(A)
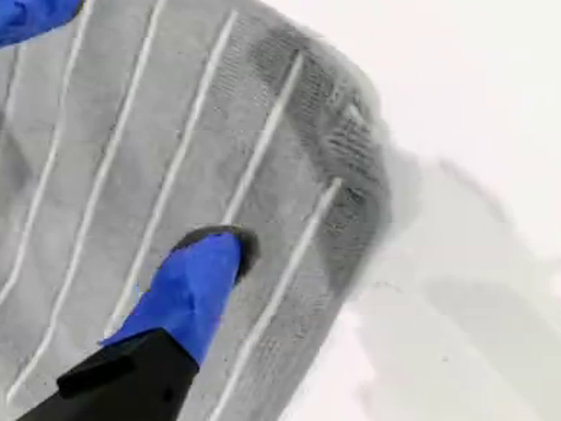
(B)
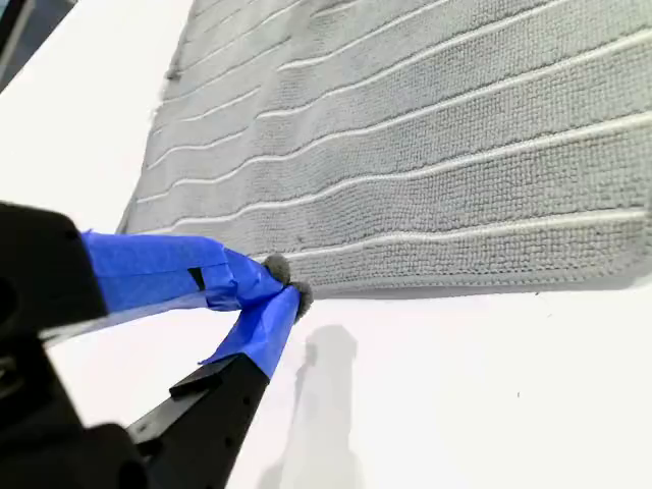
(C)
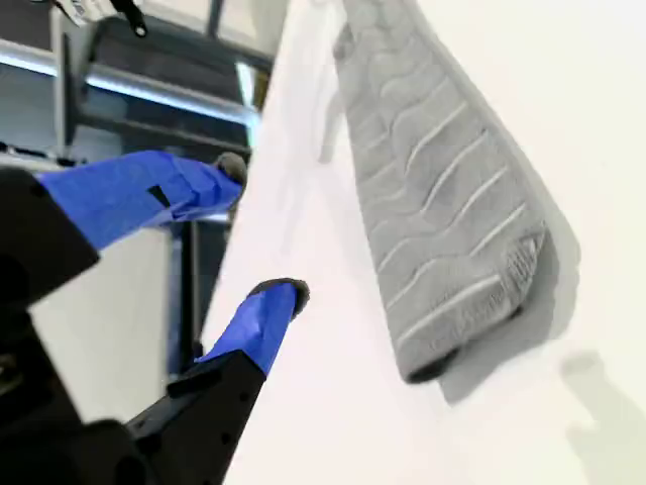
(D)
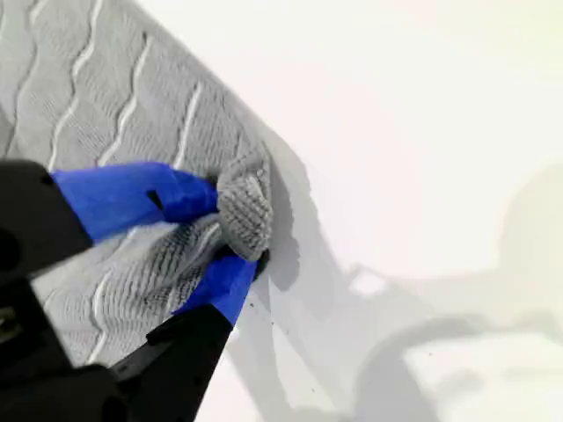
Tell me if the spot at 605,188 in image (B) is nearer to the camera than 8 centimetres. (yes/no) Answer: no
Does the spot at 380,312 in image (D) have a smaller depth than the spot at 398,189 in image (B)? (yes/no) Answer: yes
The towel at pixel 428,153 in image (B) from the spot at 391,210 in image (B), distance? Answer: 2.3 centimetres
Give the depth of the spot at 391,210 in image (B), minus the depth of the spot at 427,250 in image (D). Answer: 3.4 centimetres
